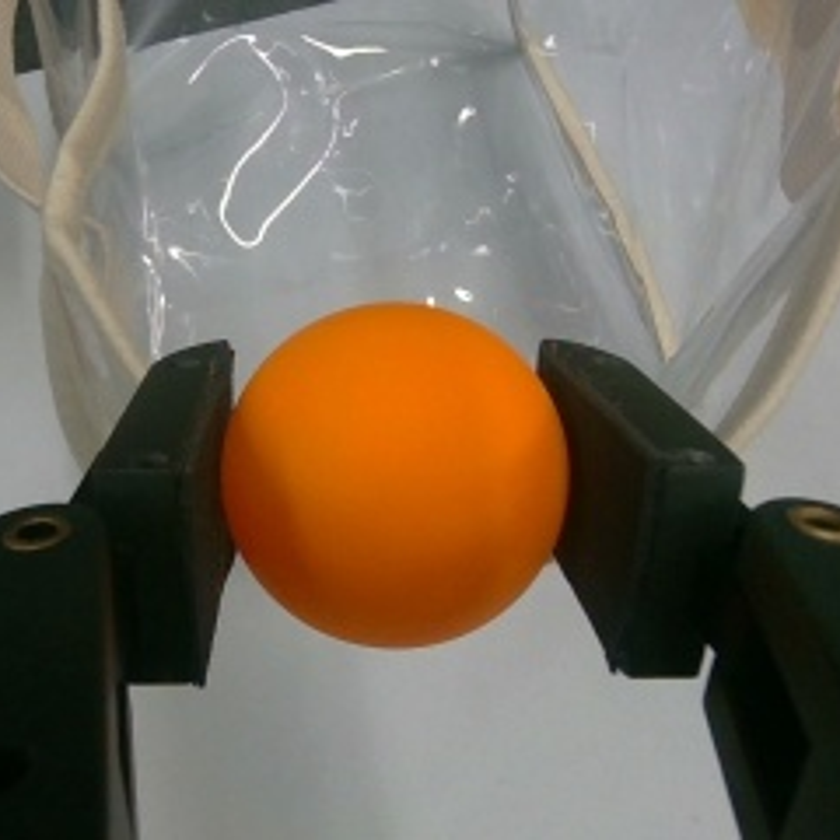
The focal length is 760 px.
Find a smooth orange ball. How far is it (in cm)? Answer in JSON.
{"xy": [397, 463], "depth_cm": 8.5}
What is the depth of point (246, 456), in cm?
9.2
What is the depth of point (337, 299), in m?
0.353
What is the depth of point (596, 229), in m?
0.350
